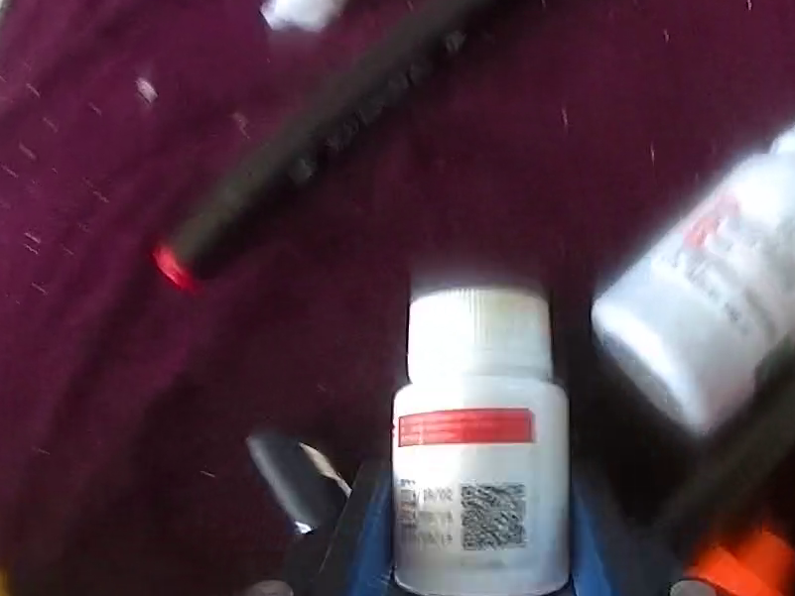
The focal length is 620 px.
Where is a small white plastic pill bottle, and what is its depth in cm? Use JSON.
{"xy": [480, 462], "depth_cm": 10.2}
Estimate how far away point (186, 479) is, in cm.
15.1
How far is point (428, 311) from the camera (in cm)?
11.3
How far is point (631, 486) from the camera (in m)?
0.126
